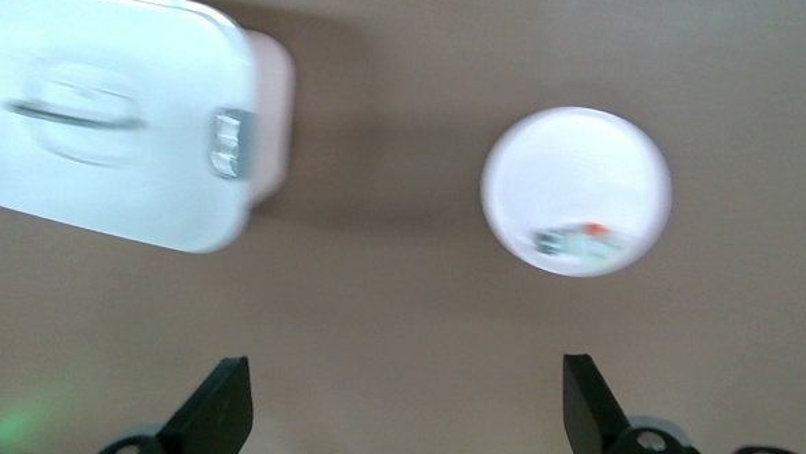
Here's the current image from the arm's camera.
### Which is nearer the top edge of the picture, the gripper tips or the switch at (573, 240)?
the switch at (573, 240)

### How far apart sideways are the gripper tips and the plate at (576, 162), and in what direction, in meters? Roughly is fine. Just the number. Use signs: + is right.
+0.16

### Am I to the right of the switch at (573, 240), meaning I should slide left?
no

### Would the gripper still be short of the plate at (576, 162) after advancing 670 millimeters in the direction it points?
no

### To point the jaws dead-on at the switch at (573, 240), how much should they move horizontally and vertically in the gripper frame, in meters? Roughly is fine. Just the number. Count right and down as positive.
[+0.15, +0.06]

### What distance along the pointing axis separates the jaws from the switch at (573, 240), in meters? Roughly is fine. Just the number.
0.39

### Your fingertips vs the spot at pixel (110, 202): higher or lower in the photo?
lower

